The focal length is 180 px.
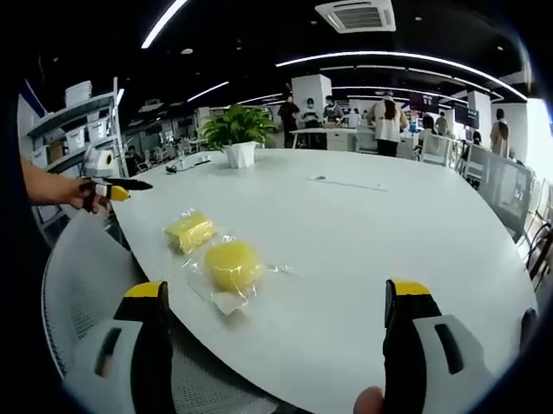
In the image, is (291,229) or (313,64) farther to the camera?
(313,64)

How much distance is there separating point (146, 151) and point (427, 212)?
6.787m

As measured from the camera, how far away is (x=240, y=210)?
18.81 inches

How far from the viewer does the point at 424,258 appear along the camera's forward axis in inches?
9.18

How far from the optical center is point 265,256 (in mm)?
307

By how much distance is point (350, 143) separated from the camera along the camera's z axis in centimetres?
292.6

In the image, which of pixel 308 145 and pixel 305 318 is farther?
pixel 308 145

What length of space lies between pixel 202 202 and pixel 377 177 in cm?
62.3

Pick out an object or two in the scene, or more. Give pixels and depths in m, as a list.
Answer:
- square block [190, 230]: 0.330 m
- table [371, 233]: 0.327 m

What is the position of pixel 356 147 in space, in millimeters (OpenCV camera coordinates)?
(1459, -1089, 2992)

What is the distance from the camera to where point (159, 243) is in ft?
1.182

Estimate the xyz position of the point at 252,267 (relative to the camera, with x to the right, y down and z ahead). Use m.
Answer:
(-0.033, 0.082, 0.236)

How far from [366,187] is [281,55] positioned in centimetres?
443.7

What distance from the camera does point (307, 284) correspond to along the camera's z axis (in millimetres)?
243

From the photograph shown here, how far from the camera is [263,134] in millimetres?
856

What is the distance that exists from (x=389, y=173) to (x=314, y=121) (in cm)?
391.3

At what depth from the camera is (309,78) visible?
464.9 cm

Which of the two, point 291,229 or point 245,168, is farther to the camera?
point 245,168
